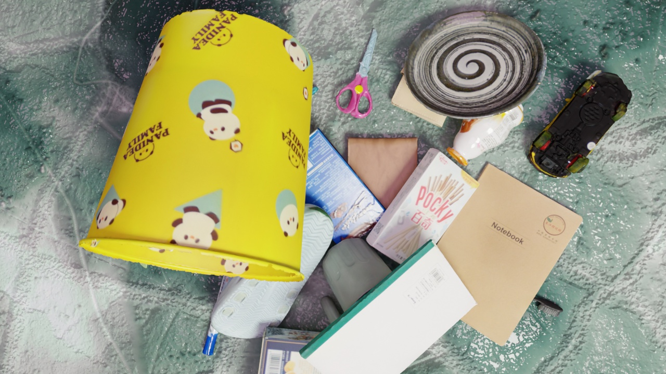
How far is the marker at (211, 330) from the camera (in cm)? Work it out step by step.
Opposite edges: (227, 276), (207, 355)
Physical size across the view: about 12.3 cm
Size in pixels = sqrt((227 - 207)^2 + (355 - 276)^2) = 81 px
Focal length: about 480 px
Distance from the camera = focal length * physical size / size in pixels = 480 * 12.3 / 81 = 72.9 cm
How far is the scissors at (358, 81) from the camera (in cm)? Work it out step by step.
Opposite edges: (377, 33), (337, 107)
Physical size across the view: about 12.3 cm
Size in pixels = sqrt((377 - 337)^2 + (107 - 33)^2) = 84 px
Distance from the camera = focal length * physical size / size in pixels = 480 * 12.3 / 84 = 70.3 cm
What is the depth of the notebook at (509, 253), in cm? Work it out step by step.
Opposite edges: (540, 192), (461, 319)
Physical size across the view: about 20.7 cm
Size in pixels = sqrt((540 - 461)^2 + (319 - 192)^2) = 150 px
Distance from the camera = focal length * physical size / size in pixels = 480 * 20.7 / 150 = 66.2 cm
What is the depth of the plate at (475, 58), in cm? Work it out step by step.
Opposite edges: (403, 64), (545, 64)
Physical size across the view: about 18.8 cm
Size in pixels = 545 - 403 = 142 px
Distance from the camera = focal length * physical size / size in pixels = 480 * 18.8 / 142 = 63.5 cm
